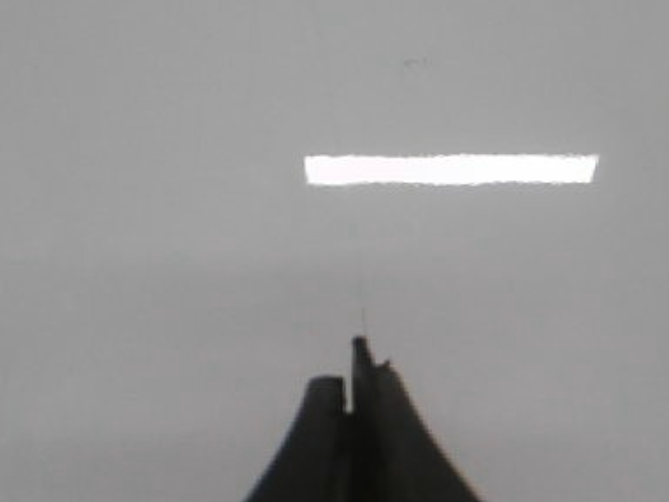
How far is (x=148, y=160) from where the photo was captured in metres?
0.314

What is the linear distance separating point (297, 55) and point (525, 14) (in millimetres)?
85

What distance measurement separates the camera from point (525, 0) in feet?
1.020

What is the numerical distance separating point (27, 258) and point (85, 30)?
86 mm

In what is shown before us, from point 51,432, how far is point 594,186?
0.693ft

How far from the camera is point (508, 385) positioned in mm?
306

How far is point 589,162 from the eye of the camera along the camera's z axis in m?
0.309

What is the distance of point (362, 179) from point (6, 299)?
5.31 inches

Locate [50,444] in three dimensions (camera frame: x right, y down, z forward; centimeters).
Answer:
(-10.0, 6.8, 31.2)

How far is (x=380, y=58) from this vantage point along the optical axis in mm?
312

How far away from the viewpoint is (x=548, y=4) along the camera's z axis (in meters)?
0.311

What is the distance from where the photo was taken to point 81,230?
0.314 meters

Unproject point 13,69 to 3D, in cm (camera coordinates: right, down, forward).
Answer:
(-11.8, -6.7, 31.7)

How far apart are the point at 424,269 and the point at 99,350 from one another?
4.70 inches

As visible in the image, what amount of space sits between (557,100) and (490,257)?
6.2 centimetres

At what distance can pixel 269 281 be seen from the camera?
0.311m

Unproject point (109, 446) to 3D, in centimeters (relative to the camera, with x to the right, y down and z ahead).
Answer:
(-7.9, 6.9, 31.1)

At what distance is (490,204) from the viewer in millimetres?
309
